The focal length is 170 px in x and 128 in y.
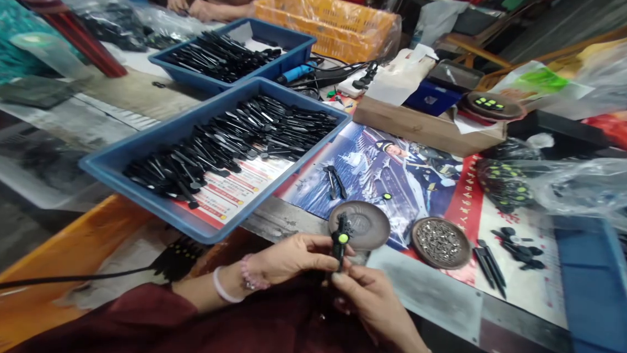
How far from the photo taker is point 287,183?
37.3 centimetres

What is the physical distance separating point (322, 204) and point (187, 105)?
505 mm

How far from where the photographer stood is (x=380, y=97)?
41.0 centimetres

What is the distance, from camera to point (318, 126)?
41.5 cm

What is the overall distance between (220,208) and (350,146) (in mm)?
352

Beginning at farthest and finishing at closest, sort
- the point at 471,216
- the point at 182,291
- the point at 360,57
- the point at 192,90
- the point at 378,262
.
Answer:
the point at 360,57, the point at 192,90, the point at 471,216, the point at 378,262, the point at 182,291

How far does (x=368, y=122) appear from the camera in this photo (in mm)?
490

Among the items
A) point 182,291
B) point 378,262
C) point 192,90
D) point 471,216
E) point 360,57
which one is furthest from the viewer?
point 360,57

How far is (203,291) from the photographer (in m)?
0.220

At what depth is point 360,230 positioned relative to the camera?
1.100 feet

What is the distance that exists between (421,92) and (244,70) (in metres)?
0.431

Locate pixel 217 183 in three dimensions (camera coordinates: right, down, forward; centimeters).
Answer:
(-19.6, 1.9, 34.7)

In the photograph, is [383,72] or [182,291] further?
[383,72]

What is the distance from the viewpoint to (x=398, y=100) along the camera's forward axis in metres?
0.400

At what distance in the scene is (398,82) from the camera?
0.365m

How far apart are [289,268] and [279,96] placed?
0.488 meters

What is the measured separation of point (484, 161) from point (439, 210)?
237 mm

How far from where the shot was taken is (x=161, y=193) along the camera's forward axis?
0.986 ft

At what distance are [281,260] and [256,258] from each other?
0.123 ft

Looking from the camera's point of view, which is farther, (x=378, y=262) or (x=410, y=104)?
(x=410, y=104)

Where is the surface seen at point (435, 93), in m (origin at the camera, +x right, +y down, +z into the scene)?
(0.249, -0.224, 0.368)

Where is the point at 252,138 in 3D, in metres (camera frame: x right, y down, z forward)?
(-0.142, -0.118, 0.400)
